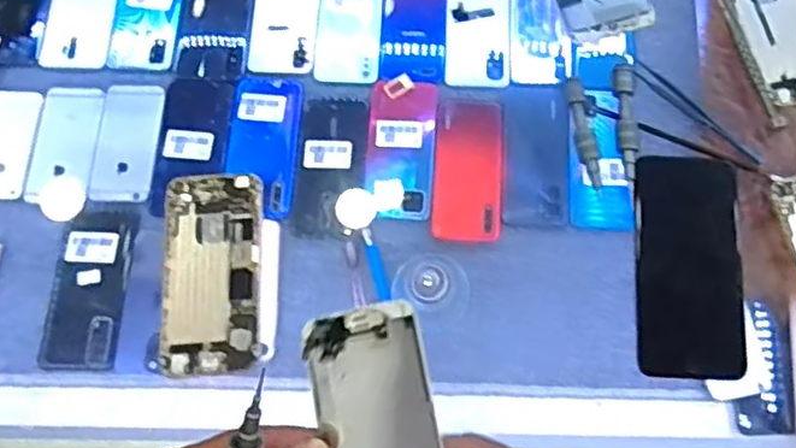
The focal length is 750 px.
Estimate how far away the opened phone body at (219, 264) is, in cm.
52.1
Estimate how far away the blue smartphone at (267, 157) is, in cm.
83.2
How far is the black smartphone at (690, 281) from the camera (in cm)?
53.3
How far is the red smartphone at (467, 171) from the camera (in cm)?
83.3
